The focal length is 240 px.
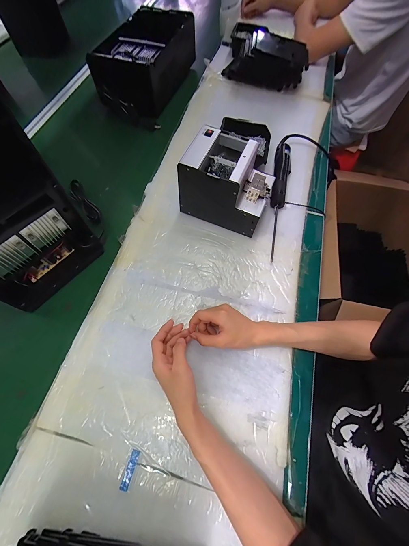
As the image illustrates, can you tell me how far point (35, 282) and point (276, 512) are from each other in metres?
0.539

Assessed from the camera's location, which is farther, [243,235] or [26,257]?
[243,235]

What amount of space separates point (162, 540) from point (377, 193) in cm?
135.9

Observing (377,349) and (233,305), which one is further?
(233,305)

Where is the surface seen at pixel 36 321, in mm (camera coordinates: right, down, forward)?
(-331, 96, 471)

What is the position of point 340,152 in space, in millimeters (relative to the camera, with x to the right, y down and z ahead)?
(663, -590, 1166)

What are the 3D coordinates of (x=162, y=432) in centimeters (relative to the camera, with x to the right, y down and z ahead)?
(-6.6, 25.2, 37.7)

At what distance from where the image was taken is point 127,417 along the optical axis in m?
0.385

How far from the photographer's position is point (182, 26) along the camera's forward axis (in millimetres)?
737

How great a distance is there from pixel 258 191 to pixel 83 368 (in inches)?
18.30

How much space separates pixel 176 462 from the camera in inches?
14.23

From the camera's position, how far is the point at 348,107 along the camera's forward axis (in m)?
0.999

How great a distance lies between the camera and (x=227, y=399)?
40.4 cm

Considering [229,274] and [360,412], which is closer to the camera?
[360,412]

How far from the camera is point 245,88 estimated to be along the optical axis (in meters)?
0.789

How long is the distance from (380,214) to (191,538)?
4.591 feet

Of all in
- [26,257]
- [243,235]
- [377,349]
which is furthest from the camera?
[243,235]

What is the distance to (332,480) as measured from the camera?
1.023ft

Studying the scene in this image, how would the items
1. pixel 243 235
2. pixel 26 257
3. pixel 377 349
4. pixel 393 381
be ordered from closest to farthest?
pixel 393 381, pixel 377 349, pixel 26 257, pixel 243 235

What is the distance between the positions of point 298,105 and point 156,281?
29.69 inches

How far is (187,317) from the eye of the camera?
462 mm

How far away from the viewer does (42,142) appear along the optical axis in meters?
0.940

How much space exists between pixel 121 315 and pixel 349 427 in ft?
1.306
